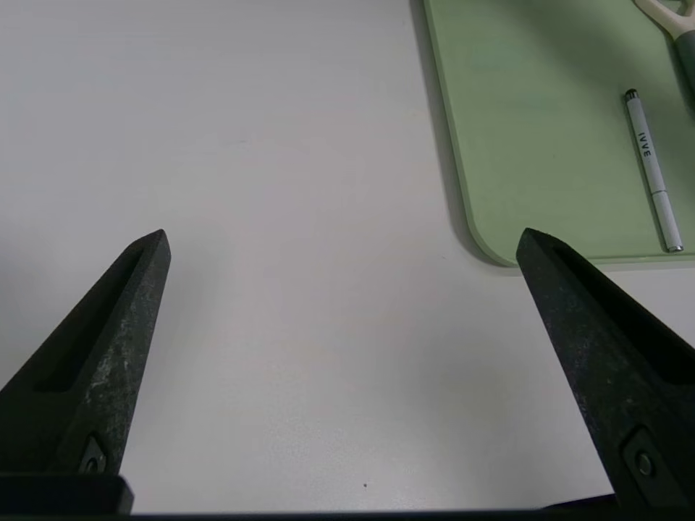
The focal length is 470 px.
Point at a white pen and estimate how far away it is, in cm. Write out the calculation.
Position in the image: (650, 168)
Edges: (628, 90), (676, 252)
Apparent size = sqrt((676 - 628)^2 + (252 - 90)^2) = 169 px
Real size ≈ 13.5 cm
Depth = focal length * real size / apparent size = 470 * 13.5 / 169 = 37.5 cm
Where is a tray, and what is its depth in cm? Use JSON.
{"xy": [498, 145], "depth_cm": 33.7}
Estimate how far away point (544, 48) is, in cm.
37.3
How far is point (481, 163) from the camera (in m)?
0.329
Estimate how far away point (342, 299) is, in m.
0.283
